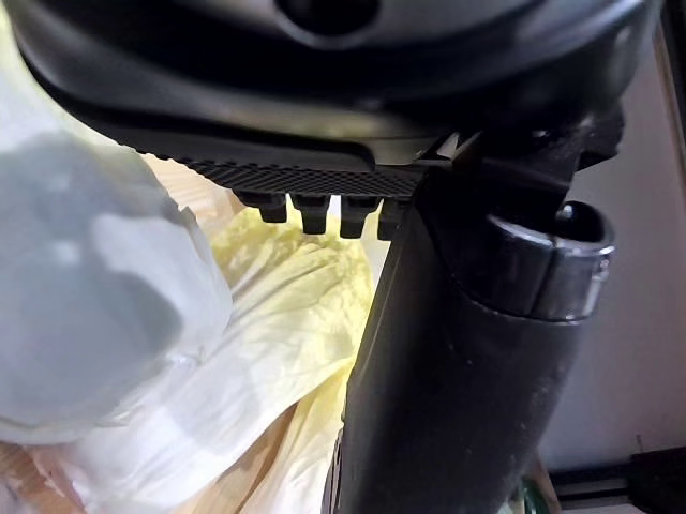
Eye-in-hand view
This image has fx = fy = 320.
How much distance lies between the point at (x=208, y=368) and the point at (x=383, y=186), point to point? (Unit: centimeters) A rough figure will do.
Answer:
12 cm
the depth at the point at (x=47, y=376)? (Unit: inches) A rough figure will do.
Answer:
4 in
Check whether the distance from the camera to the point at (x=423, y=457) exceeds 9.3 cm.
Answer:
No
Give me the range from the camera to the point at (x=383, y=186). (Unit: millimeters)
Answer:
80 mm
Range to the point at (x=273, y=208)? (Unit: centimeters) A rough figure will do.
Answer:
14 cm
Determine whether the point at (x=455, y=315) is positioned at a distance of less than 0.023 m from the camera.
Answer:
No
